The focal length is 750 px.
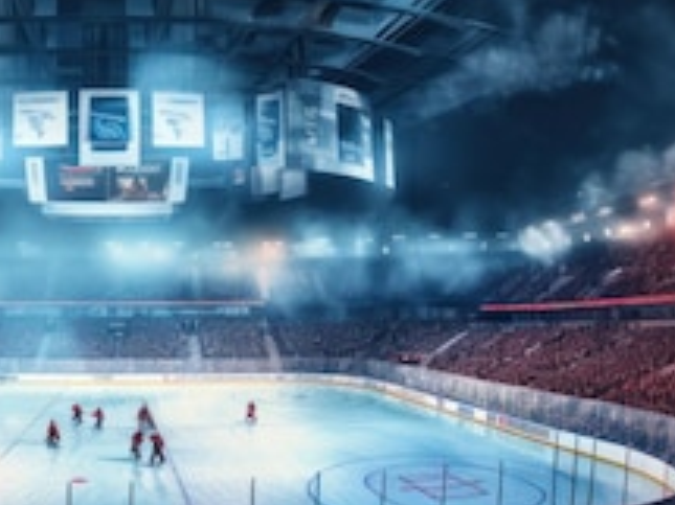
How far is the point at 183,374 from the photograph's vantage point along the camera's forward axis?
4468 cm

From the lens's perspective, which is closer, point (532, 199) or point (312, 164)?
point (312, 164)

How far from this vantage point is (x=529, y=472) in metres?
24.4

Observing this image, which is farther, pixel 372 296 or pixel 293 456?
pixel 372 296

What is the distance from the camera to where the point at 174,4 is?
17.9m

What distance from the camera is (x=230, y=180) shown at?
24.6m

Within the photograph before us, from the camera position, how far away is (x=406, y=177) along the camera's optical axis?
123 ft

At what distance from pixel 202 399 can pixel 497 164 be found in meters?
17.8

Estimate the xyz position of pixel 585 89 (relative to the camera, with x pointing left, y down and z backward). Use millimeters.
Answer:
(-7147, -5095, -27151)

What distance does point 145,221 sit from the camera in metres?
27.2

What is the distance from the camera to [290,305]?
57355 millimetres

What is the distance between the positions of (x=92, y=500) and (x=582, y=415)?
1535 cm

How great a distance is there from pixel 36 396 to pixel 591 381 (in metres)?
25.3

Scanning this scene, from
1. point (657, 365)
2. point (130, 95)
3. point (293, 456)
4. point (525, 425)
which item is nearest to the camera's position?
point (130, 95)

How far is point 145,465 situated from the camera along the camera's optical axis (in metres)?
22.0

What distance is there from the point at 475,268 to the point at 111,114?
44.5 metres

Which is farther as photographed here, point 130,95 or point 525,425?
point 525,425

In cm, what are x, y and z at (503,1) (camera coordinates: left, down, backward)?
(-351, -587, -1972)

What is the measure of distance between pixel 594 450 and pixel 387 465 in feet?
19.3

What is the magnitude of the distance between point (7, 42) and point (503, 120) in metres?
18.9

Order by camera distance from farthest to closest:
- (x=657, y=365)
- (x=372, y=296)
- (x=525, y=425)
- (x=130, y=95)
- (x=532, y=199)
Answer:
(x=372, y=296) > (x=532, y=199) > (x=657, y=365) > (x=525, y=425) > (x=130, y=95)

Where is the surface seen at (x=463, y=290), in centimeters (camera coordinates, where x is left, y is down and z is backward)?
(-803, 276, -5901)

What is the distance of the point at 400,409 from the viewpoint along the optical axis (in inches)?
1448
